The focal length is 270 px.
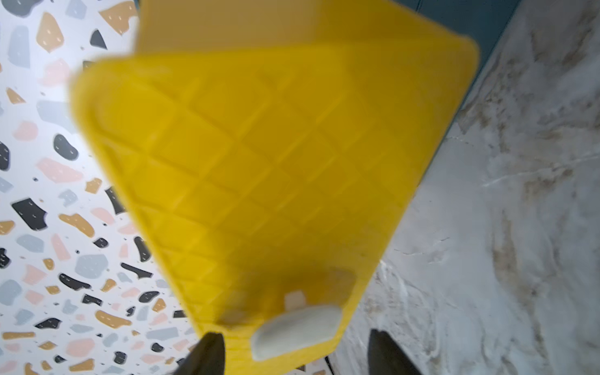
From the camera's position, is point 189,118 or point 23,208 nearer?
point 189,118

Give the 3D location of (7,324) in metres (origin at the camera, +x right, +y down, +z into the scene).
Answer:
(-0.560, 0.245, 0.512)

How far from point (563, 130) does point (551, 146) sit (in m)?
0.010

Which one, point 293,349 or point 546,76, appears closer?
point 293,349

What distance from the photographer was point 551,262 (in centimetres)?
18.1

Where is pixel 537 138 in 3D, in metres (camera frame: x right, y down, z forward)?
(0.154, -0.029, 0.178)

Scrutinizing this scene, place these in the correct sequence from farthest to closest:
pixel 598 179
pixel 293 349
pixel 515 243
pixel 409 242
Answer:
pixel 409 242 → pixel 515 243 → pixel 598 179 → pixel 293 349

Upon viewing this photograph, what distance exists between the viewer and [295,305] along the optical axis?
9.1 cm

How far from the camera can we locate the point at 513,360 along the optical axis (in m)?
0.217

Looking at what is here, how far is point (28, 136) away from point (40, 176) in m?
0.060

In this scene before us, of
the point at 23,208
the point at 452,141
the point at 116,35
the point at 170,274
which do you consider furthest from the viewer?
the point at 23,208

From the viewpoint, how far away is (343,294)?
10.5 cm

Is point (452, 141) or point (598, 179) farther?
point (452, 141)

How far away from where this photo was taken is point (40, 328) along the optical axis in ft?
1.768

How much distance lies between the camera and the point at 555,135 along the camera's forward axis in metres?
0.169

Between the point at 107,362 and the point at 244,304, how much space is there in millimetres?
789

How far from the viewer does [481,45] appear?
188mm

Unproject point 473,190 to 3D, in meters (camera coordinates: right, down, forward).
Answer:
(0.145, 0.002, 0.229)

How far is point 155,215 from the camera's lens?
0.053 m

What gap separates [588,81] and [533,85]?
28 millimetres

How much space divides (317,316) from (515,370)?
8.96 inches

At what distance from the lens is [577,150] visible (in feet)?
0.524

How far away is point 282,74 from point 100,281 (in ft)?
2.130
